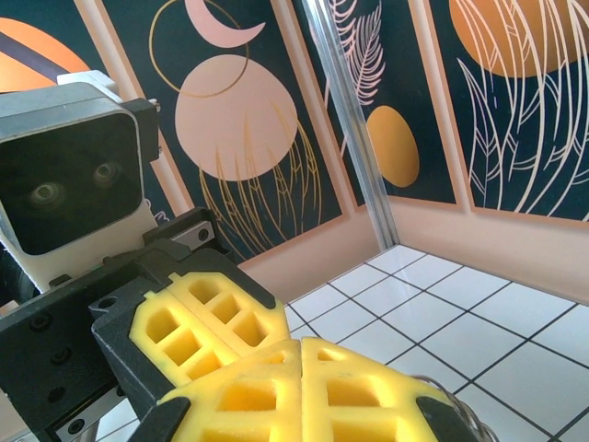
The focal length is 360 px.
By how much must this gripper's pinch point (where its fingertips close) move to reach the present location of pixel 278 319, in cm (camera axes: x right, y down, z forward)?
(-0.8, -0.2, 3.2)

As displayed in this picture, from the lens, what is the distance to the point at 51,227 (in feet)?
0.365

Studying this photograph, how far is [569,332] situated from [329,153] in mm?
554

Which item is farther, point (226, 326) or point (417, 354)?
point (417, 354)

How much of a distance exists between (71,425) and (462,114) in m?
0.610

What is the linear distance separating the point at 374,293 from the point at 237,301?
0.609 meters

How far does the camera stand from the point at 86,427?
0.482 feet

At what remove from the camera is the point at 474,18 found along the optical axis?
48.6 cm

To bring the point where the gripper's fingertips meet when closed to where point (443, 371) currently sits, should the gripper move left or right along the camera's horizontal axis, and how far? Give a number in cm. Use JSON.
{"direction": "right", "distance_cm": 19.2}

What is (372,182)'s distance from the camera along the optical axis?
861mm

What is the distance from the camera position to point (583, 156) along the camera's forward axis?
17.16 inches

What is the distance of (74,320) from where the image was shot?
5.01 inches

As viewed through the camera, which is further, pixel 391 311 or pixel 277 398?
pixel 391 311

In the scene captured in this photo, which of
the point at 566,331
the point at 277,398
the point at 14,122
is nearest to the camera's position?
the point at 277,398

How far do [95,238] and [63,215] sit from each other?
2.5 centimetres

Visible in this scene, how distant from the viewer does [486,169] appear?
574mm

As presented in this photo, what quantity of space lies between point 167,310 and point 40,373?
0.159 ft

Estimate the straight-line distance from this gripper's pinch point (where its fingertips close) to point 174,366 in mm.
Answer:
41

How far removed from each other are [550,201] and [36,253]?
0.584 metres

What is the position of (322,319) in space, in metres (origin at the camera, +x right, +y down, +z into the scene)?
(0.053, 0.178, 0.683)

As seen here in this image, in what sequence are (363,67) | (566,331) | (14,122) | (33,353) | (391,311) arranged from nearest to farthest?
(14,122), (33,353), (566,331), (391,311), (363,67)

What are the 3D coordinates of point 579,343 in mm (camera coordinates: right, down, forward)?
(345, 143, 436)

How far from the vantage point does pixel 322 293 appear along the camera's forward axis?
776 millimetres

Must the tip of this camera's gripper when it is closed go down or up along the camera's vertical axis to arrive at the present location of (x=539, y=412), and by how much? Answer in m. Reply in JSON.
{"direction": "down", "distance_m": 0.162}

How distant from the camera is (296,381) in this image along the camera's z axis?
0.226ft

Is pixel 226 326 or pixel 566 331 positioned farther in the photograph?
pixel 566 331

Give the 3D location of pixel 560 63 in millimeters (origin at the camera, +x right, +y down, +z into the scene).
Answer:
(308, -187, 418)
